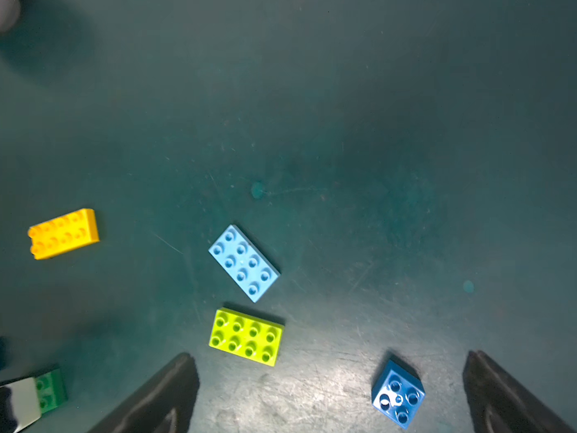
How far is the yellow rectangular brick at pixel (63, 233) displaced sideways from the gripper fingers?
27.2 cm left

Should you shift left or right to be lined up with the small square blue brick at pixel (397, 394)?
right

Is the light blue rectangular brick at pixel (244, 261) inside 30 cm of the manipulator's finger tips? Answer yes or no.
yes

Quick check: fingertips to the small square blue brick at pixel (397, 394), along the approach axis, how far?
roughly 8.4 cm

What distance along the pointing axis separates the jaws from the yellow rectangular brick at pixel (63, 233)?
roughly 18.7 cm

